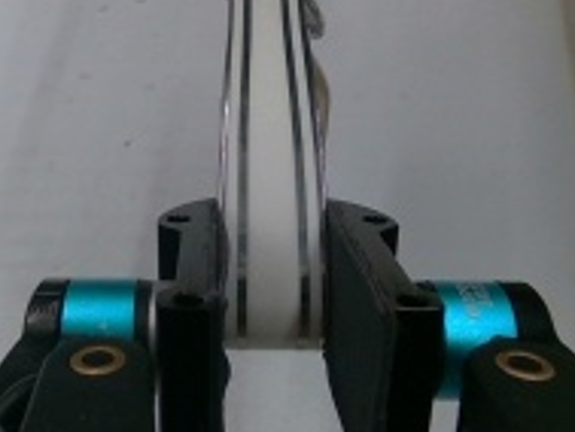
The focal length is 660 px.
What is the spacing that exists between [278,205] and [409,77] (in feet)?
0.797

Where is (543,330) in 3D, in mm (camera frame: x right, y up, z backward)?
(28, -13, -77)

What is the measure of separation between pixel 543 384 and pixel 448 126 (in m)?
0.248

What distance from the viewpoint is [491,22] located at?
332 mm

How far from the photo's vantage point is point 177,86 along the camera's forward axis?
1.007 feet

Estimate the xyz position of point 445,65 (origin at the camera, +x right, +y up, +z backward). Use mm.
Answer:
(72, 70, -320)

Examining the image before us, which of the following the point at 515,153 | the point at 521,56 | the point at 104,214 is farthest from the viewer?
the point at 521,56

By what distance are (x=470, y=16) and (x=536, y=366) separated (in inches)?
11.48

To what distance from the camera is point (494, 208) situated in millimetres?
288

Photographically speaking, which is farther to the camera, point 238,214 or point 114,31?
point 114,31

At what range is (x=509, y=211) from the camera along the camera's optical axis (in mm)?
288

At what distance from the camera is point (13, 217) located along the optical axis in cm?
27.4

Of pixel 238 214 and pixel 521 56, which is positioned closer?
pixel 238 214

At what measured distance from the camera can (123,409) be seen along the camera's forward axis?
2.37 inches

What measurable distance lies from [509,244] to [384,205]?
52 mm

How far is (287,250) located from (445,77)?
250 millimetres

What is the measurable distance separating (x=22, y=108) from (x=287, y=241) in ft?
0.822

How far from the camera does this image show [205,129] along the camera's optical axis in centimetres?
29.8

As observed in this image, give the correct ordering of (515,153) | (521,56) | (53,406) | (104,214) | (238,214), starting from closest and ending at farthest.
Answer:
(53,406)
(238,214)
(104,214)
(515,153)
(521,56)

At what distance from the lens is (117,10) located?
32.5 cm

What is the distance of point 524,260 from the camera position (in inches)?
10.96

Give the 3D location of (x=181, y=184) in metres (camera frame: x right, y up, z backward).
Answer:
(-0.047, 0.014, -0.285)

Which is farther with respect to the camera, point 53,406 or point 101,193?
point 101,193
